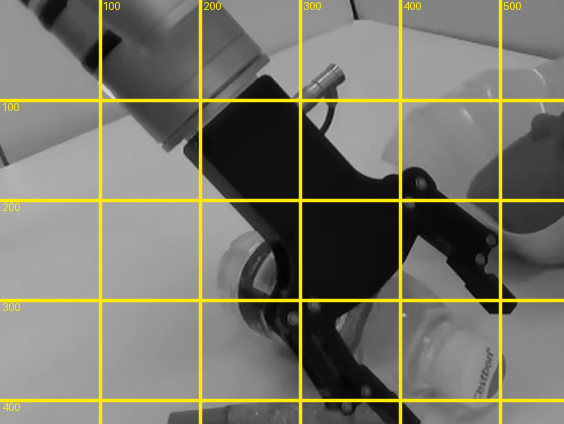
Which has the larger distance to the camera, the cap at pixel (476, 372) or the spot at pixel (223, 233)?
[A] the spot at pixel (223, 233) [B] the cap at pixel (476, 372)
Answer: [A] the spot at pixel (223, 233)
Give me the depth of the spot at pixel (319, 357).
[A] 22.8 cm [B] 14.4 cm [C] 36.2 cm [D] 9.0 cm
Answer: [C] 36.2 cm
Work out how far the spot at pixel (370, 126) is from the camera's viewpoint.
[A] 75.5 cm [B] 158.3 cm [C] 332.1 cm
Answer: [A] 75.5 cm
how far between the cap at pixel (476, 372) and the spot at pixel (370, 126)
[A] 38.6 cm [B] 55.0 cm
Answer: [A] 38.6 cm
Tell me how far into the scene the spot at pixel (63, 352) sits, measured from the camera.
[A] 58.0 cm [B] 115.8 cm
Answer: [A] 58.0 cm
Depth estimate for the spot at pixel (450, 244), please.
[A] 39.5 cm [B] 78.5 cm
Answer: [A] 39.5 cm
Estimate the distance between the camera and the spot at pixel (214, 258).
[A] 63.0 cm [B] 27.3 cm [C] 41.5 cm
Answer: [A] 63.0 cm
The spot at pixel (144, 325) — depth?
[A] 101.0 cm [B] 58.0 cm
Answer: [B] 58.0 cm
